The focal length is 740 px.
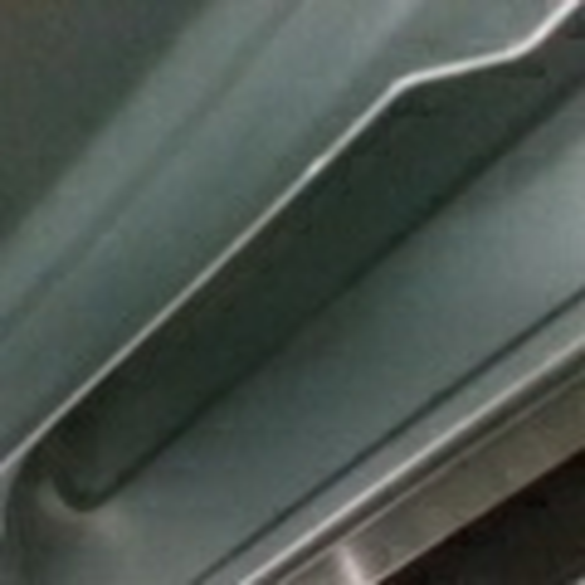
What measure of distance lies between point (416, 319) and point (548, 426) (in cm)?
3.5

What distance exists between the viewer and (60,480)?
0.212 meters

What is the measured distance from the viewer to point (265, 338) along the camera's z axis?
177 mm

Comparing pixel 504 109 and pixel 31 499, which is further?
pixel 31 499

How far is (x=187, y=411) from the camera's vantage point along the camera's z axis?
0.188 meters

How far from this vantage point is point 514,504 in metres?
0.138

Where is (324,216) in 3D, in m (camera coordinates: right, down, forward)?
(0.002, -0.023, 0.172)

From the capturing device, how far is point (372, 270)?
6.38 inches

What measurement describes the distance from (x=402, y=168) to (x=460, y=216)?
0.062 ft

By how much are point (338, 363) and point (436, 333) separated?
24mm

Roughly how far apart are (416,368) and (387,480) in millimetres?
23

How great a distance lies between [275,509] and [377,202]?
0.072m

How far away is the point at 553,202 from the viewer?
142 mm

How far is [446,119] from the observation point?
6.22 inches

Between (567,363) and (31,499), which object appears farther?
(31,499)

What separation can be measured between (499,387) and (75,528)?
0.420ft

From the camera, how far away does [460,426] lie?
14.1 centimetres

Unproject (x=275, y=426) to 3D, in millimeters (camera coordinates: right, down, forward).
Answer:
(-9, 26, 170)

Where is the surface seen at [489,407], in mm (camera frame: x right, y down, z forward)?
(33, 17, 139)

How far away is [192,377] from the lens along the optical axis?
0.188 m
